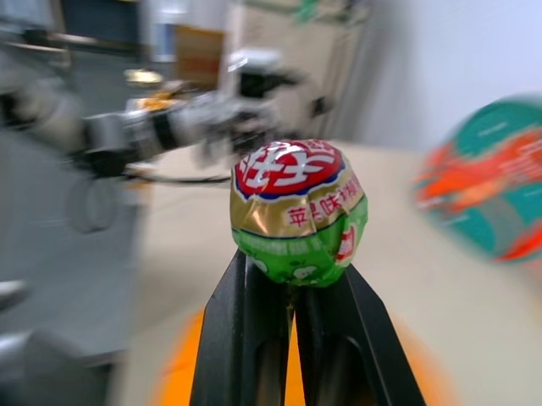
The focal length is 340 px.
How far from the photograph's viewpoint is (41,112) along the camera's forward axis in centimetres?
31.4

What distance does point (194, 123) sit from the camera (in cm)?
38.7

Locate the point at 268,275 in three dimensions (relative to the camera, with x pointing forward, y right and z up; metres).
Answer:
(0.067, 0.001, -0.015)

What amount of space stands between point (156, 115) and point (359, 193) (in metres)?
0.370

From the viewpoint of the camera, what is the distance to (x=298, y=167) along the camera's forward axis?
0.065m

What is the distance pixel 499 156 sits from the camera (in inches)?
23.22

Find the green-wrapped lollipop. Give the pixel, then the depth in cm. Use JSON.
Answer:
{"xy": [298, 212], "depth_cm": 6.1}

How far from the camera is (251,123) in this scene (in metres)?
0.369

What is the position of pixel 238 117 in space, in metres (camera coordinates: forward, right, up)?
(0.369, -0.027, 0.091)

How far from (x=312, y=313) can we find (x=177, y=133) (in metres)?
0.363

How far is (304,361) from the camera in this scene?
0.225 ft

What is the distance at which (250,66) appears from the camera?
34.3cm

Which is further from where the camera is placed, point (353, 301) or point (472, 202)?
point (472, 202)

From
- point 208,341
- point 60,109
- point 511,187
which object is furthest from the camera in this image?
point 511,187

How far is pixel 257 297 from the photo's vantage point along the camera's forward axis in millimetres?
63

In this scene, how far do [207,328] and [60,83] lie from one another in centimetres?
37.1

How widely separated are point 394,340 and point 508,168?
0.664 meters

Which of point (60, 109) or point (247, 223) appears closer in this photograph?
point (247, 223)
